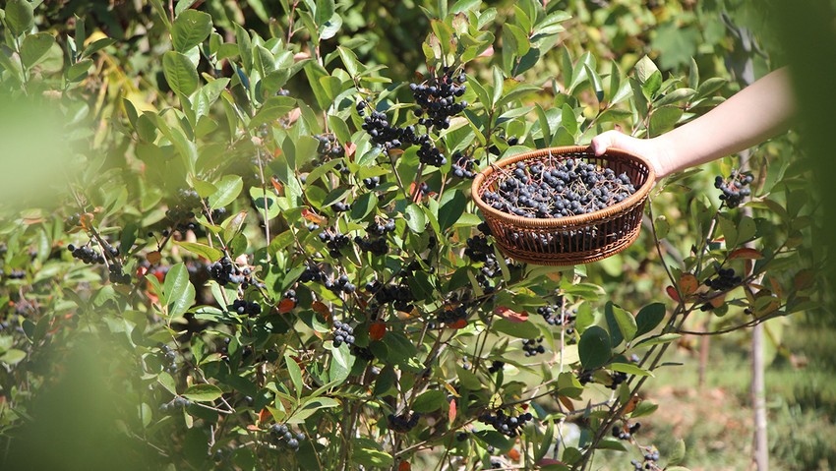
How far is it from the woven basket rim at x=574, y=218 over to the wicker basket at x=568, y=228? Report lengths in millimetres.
22 millimetres
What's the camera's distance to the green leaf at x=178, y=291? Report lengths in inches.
70.9 inches
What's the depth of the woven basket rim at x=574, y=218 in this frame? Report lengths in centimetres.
159.6 centimetres
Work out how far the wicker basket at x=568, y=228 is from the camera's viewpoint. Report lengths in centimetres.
161.4 centimetres
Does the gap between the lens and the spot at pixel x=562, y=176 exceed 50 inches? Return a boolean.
True
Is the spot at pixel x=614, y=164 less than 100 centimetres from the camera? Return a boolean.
False
